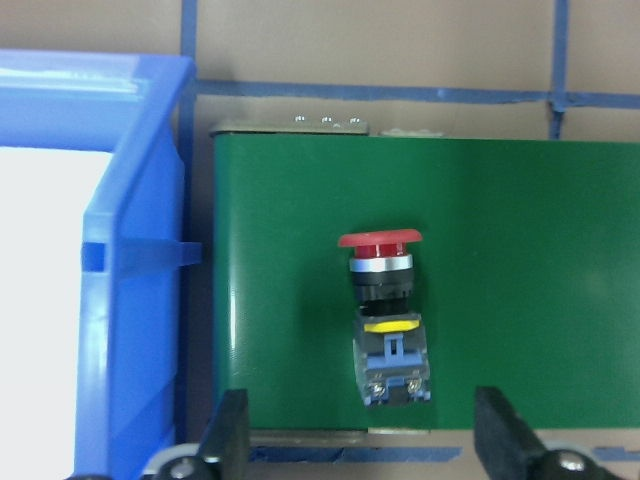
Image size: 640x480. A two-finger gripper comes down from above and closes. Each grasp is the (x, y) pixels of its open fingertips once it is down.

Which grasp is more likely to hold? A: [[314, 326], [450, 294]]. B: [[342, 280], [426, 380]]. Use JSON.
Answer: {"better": "A", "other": "slips"}

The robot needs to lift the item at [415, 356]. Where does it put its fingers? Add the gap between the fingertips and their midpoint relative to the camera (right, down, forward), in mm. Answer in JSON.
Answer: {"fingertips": [[333, 315], [436, 308]], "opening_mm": 54, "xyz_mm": [30, 37, 243]}

